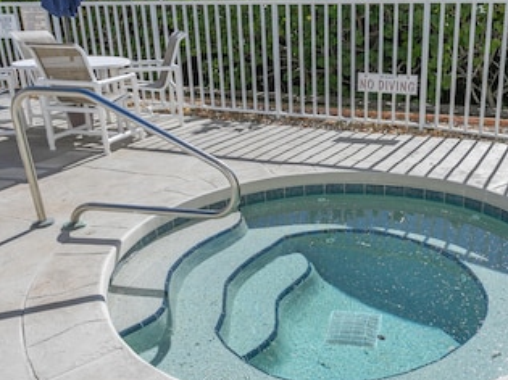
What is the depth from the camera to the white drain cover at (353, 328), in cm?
268.4
